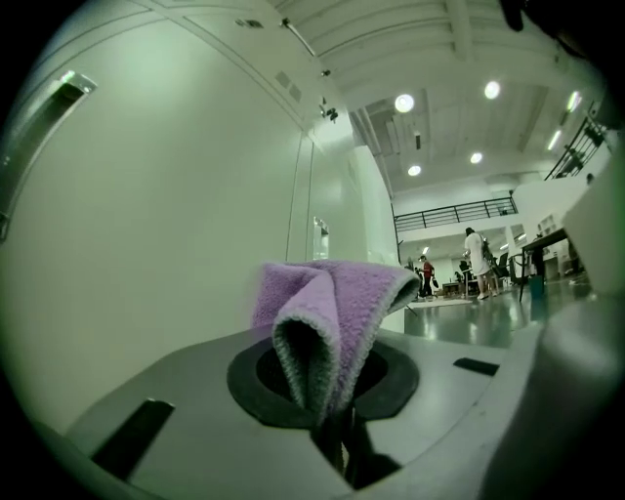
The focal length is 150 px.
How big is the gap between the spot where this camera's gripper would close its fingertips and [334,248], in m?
0.142

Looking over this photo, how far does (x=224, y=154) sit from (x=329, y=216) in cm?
17.6

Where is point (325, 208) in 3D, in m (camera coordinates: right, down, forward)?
(0.017, -0.064, 0.231)

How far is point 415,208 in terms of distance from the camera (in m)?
5.456

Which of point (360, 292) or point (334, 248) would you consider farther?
point (334, 248)

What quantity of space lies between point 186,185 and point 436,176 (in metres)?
7.330

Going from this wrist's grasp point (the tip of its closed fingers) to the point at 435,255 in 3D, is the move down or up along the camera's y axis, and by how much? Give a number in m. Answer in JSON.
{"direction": "down", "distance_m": 0.250}

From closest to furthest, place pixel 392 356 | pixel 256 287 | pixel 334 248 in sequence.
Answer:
pixel 392 356 → pixel 256 287 → pixel 334 248

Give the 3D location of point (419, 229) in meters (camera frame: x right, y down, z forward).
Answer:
(4.268, -0.748, 5.292)

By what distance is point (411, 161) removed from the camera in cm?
435.6

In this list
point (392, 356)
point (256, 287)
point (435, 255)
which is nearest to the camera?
point (392, 356)

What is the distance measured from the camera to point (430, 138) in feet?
10.953

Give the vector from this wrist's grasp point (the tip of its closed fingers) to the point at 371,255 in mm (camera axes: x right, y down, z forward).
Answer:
(156, -32, 304)

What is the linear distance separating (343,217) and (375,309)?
0.838ft

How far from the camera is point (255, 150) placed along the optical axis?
4.84 inches

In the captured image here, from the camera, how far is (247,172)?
0.114 m

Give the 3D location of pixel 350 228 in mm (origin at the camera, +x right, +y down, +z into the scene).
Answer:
(77, -45, 319)

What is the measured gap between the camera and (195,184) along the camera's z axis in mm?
78

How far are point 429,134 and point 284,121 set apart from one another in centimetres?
584.6

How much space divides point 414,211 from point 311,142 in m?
6.877

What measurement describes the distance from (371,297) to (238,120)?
18.1 centimetres

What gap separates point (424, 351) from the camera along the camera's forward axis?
48 millimetres

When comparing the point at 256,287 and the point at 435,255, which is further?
the point at 435,255

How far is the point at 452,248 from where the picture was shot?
472.8 centimetres

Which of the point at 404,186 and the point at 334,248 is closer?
the point at 334,248

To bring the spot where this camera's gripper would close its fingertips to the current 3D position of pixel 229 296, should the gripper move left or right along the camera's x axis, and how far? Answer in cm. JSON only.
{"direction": "left", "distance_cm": 6.8}

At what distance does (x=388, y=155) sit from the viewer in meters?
4.337
